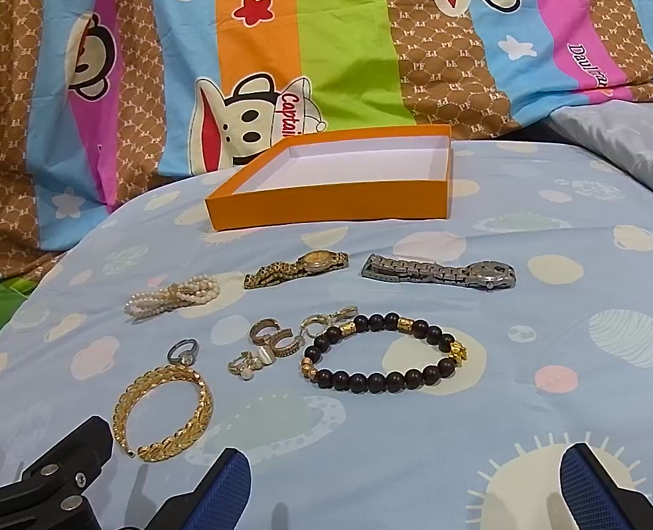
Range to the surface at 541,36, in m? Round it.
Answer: 0.58
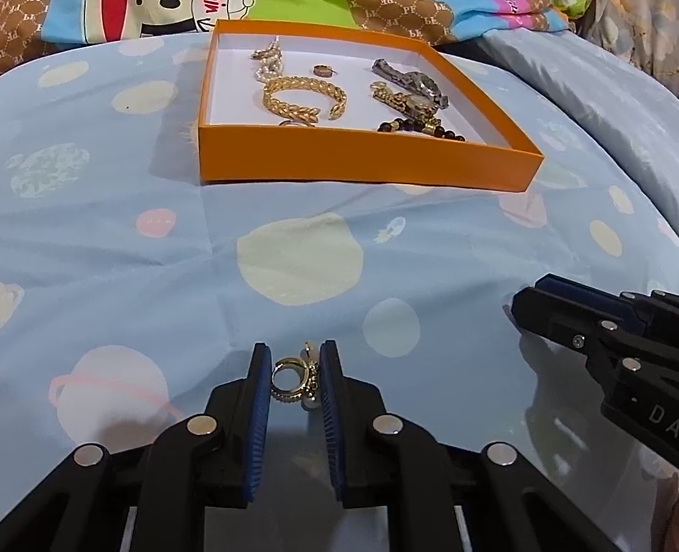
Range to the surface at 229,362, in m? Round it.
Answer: 0.13
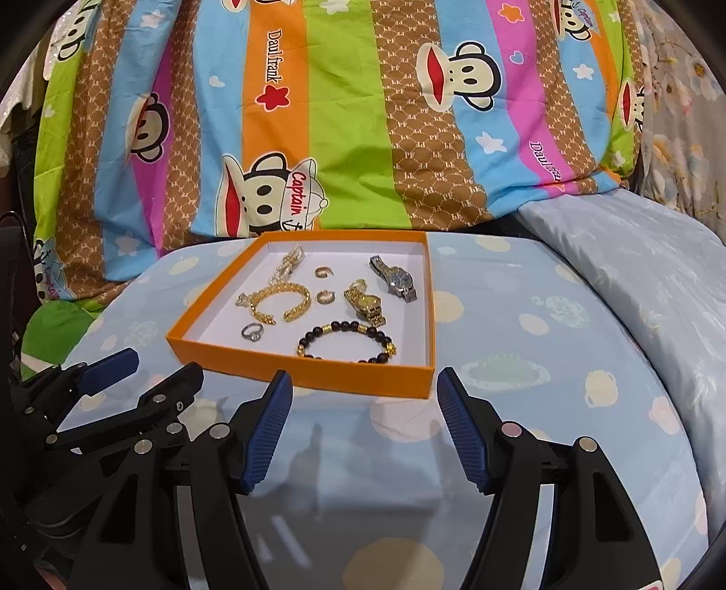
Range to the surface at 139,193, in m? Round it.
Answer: 0.46
